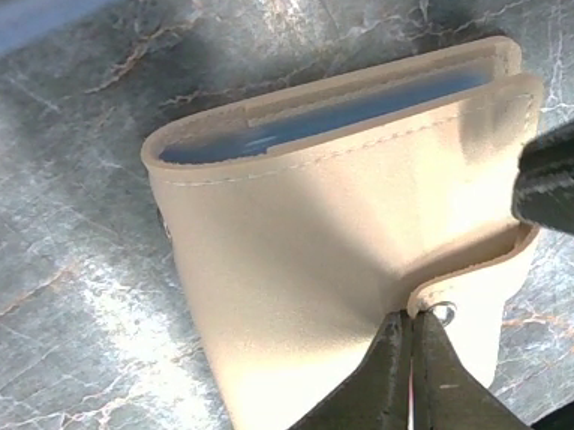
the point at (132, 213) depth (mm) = 128
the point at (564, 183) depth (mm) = 103
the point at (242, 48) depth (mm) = 115
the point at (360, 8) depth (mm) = 116
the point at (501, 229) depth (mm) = 138
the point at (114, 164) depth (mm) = 120
